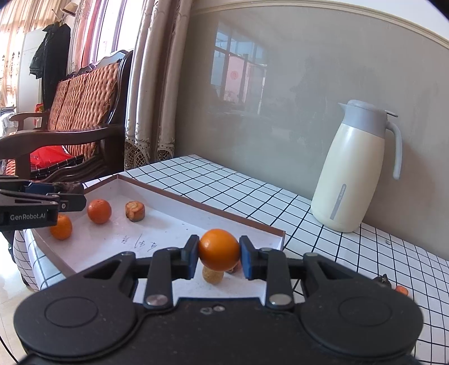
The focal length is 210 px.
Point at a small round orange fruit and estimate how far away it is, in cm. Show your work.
Location: (219, 248)
Edge pixels: (219, 228), (219, 271)
Span in the image = 271 - 228 = 43 px
Actual span: about 2.8 cm
Depth = focal length * actual span / span in the image = 210 * 2.8 / 43 = 13.7 cm
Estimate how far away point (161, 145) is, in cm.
72.7
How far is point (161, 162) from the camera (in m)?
0.614
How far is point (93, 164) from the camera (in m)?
0.772
